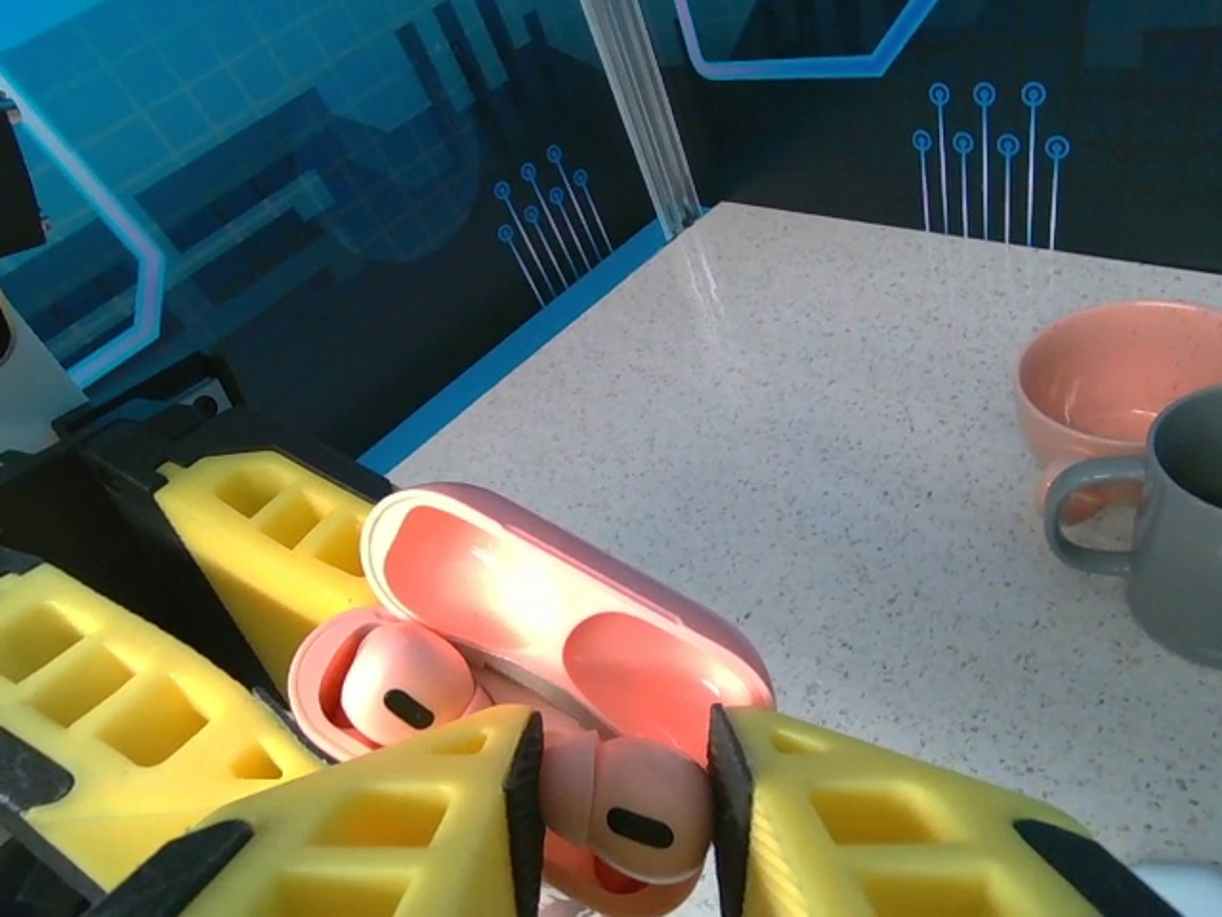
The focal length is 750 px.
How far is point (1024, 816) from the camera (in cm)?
6.2
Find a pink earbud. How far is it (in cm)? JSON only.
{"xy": [409, 682], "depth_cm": 9.3}
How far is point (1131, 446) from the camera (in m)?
0.358
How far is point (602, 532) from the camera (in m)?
0.562
